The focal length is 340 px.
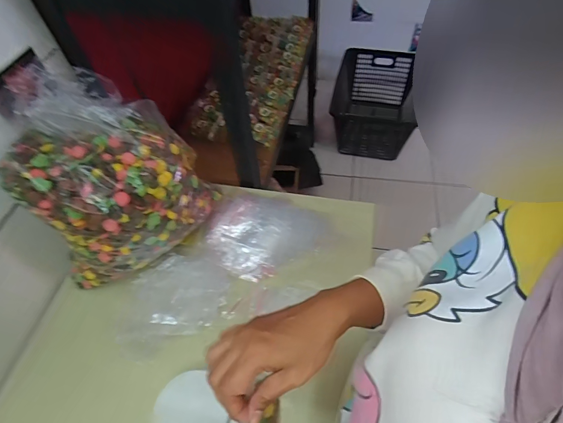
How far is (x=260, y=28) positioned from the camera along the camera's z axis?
48.71 inches

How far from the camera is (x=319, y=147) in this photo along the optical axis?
1722 millimetres

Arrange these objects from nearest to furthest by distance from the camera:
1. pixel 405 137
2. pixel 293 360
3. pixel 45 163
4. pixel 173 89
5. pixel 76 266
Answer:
pixel 293 360
pixel 45 163
pixel 76 266
pixel 173 89
pixel 405 137

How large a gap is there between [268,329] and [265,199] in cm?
45.2

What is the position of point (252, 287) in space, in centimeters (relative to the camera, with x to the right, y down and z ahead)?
(-5.6, 14.6, 65.2)

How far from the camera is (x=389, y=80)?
6.236ft

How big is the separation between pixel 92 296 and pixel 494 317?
2.123 feet

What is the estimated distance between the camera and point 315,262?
67.0 cm

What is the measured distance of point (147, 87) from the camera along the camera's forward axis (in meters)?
0.928

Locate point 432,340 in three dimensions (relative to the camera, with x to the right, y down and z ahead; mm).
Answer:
(103, 88, 232)

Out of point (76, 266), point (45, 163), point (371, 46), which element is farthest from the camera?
point (371, 46)

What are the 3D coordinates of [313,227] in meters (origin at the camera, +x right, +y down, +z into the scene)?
(0.066, 0.032, 0.704)

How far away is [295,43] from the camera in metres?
1.185

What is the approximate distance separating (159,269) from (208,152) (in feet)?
1.406

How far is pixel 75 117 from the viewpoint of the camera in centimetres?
49.4

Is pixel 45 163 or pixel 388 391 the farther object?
pixel 45 163

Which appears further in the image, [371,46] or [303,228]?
[371,46]

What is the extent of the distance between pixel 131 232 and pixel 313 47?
1.106 meters

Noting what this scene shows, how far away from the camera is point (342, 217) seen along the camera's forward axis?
0.726 m

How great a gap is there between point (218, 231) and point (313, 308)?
40.9cm

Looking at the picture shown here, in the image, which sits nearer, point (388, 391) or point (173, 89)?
point (388, 391)

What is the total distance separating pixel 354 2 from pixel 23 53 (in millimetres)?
1460

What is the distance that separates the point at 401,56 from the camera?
5.844ft
